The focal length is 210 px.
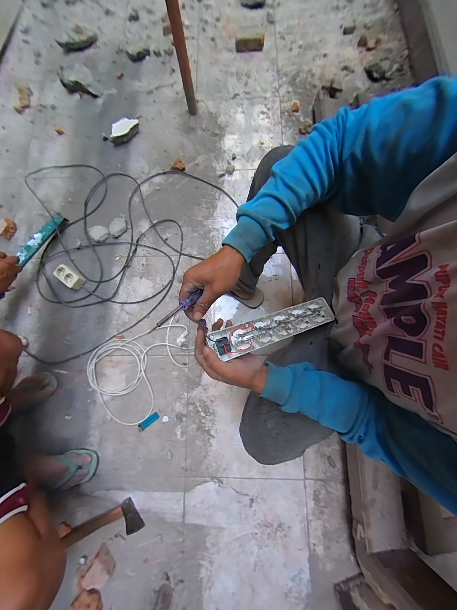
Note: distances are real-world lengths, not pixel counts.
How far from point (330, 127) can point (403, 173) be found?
120 millimetres

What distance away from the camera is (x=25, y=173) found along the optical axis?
94.3 cm

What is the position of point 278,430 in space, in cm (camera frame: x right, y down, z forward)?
(9.1, 22.7, 37.3)

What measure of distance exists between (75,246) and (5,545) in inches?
34.28

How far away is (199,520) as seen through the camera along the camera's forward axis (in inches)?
26.15

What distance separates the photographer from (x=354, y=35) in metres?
1.068

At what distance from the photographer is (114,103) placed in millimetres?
1005

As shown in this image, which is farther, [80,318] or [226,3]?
[226,3]

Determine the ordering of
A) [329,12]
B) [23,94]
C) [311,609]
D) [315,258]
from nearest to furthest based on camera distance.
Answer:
1. [315,258]
2. [311,609]
3. [23,94]
4. [329,12]

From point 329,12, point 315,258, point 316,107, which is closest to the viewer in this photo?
point 315,258

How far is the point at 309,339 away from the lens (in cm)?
44.8

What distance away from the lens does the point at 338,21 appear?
3.650ft

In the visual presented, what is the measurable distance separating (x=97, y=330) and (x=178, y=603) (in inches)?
35.11

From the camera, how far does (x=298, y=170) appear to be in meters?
0.299

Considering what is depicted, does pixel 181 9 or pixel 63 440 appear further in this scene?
pixel 181 9

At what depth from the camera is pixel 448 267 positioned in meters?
0.204

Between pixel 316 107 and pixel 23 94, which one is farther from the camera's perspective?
pixel 23 94

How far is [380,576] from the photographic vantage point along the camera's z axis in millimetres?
523

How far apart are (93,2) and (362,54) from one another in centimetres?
154.6

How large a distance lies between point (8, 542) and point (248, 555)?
2.074 feet

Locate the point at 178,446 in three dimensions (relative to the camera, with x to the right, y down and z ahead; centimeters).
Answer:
(-17.5, 48.8, 71.0)

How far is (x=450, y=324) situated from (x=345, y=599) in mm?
909

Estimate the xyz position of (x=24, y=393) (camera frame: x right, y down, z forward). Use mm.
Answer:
(-703, 304, 708)
